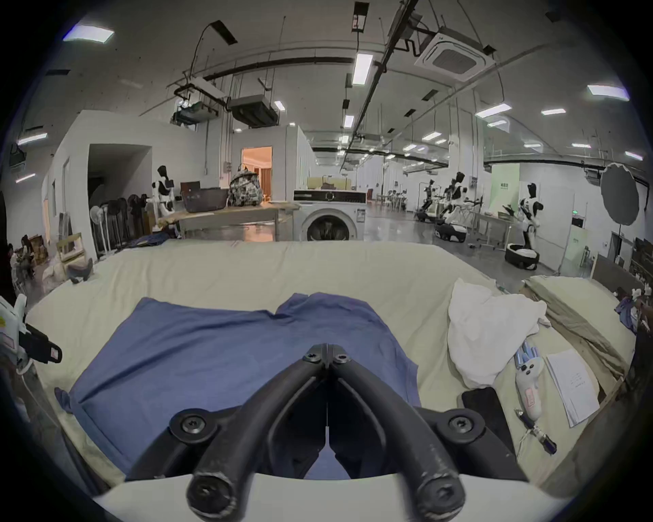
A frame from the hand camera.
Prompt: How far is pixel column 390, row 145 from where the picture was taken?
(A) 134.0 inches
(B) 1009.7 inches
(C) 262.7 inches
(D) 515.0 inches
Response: (C)

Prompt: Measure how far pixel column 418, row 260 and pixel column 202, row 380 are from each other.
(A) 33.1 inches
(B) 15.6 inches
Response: (A)

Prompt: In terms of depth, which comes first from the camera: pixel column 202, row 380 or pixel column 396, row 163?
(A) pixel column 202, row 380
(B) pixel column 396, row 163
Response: (A)

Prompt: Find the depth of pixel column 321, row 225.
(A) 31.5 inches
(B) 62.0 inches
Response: (B)

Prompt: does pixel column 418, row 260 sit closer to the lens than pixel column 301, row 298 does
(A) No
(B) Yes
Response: (A)

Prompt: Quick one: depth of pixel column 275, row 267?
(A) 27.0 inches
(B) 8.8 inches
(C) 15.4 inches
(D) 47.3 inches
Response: (A)

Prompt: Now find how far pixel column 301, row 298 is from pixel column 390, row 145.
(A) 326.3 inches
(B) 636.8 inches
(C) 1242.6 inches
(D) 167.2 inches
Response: (A)

